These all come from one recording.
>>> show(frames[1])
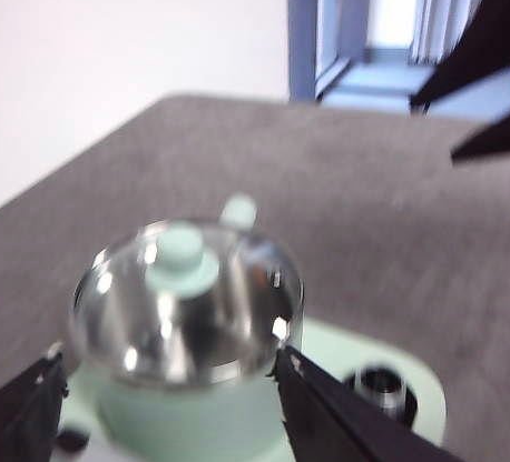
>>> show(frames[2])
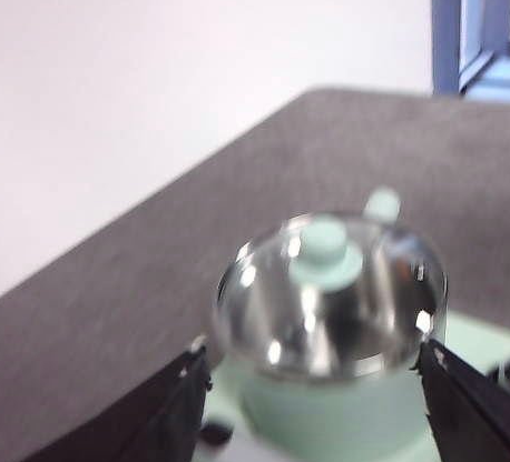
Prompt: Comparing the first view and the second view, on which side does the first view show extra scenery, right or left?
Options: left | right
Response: right

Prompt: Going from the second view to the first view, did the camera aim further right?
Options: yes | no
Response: yes

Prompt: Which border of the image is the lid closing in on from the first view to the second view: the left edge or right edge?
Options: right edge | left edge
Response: right edge

